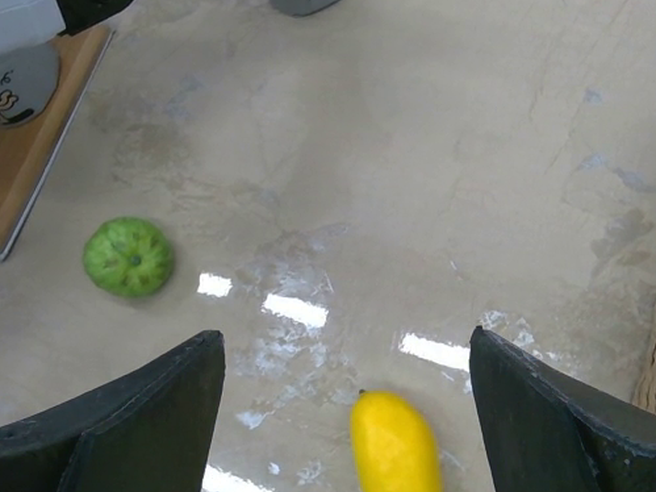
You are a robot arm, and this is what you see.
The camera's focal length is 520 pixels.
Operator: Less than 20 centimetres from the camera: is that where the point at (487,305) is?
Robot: no
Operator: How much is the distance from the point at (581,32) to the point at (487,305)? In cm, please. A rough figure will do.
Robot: 30
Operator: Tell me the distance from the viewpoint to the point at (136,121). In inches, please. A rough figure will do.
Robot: 23
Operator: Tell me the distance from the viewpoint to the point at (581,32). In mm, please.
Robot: 515
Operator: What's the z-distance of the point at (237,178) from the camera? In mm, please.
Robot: 537
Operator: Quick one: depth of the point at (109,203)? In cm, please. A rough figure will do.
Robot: 56
